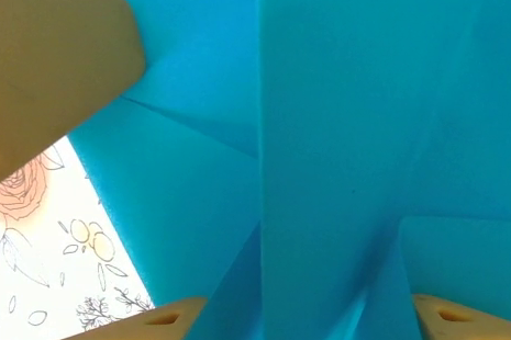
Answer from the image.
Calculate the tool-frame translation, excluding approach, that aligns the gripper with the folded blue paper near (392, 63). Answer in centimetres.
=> right 1.6 cm / up 5.3 cm
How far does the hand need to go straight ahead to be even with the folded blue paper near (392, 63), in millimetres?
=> about 11 mm
